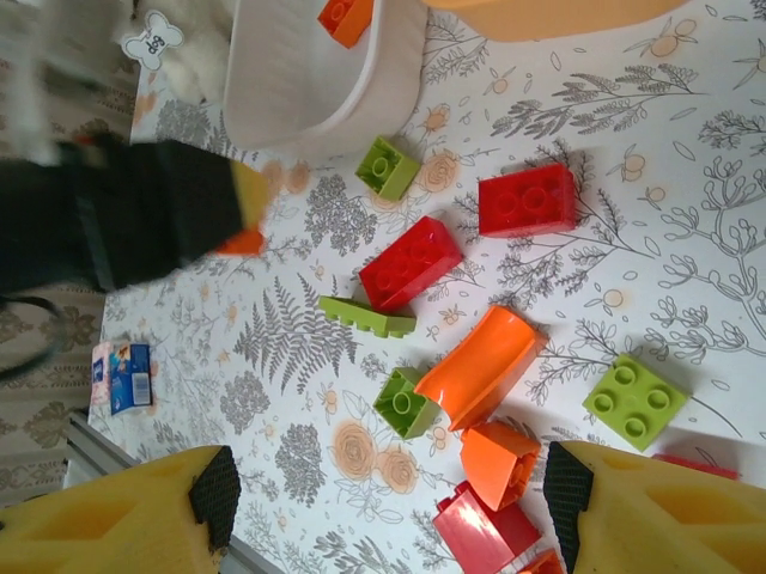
Which of the long green lego @ (350, 311) or the red lego @ (530, 202) would a right-to-left scan of the image pass over second?
Answer:
the long green lego
Scanning the photo from the right edge inward, does the long green lego @ (350, 311) show up later than the red lego @ (530, 202)?
Answer:
yes
